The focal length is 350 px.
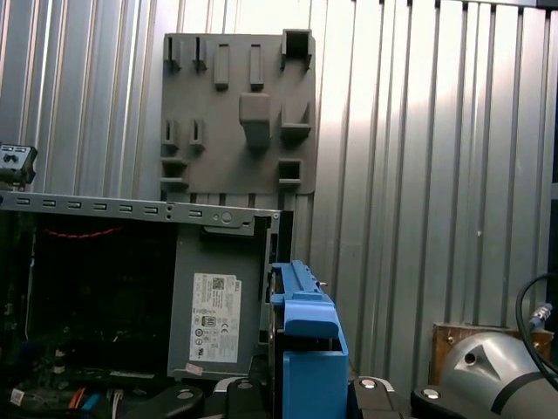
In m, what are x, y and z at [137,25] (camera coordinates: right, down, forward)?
(-0.196, -0.260, 0.471)

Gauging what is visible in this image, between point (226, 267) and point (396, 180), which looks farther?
point (396, 180)

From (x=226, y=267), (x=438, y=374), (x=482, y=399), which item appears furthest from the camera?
(x=438, y=374)

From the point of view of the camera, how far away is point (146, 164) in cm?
46.5

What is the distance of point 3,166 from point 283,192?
30.4cm

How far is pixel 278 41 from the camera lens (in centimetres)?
46.6

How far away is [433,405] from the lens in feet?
0.322

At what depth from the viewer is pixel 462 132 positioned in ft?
1.563

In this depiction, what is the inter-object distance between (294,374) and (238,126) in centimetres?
39.4

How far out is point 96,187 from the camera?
1.518 feet

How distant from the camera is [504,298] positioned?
0.469 metres

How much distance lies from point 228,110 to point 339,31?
191 millimetres

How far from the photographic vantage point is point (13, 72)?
465 millimetres

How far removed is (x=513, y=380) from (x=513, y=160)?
0.285 m

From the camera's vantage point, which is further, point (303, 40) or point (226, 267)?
point (303, 40)

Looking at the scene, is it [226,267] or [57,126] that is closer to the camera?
[226,267]

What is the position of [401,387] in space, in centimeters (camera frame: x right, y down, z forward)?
(16.5, 23.4, 46.3)

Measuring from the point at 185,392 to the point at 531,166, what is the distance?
54.7 centimetres

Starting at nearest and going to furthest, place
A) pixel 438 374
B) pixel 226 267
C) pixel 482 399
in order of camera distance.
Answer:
pixel 226 267 < pixel 482 399 < pixel 438 374

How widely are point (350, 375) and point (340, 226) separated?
35.9 cm

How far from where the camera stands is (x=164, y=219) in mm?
292

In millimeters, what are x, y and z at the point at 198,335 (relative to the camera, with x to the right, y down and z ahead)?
(-72, 108, 304)

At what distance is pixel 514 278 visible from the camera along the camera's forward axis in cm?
47.1
